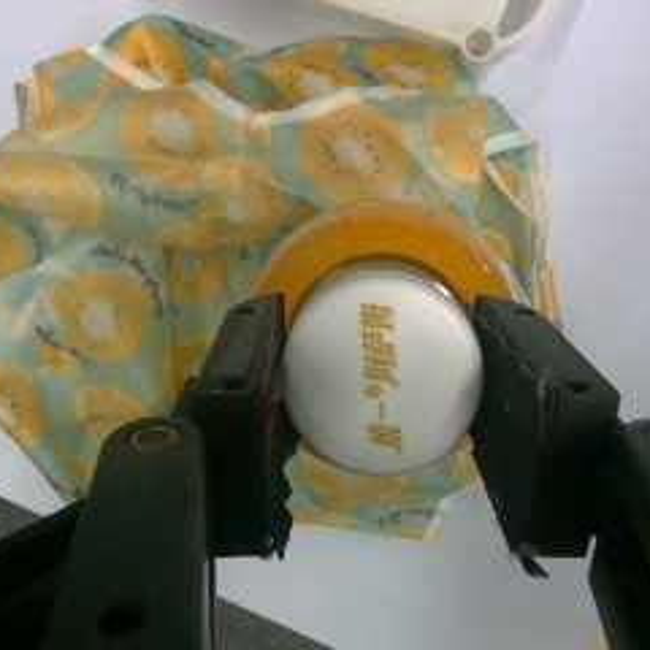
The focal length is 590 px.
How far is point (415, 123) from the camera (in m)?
0.24
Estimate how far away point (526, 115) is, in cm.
30.6
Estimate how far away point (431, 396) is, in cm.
9.3
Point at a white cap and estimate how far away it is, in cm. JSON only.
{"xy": [383, 350], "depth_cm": 9.2}
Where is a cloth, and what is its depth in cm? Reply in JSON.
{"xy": [190, 142], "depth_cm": 25.0}
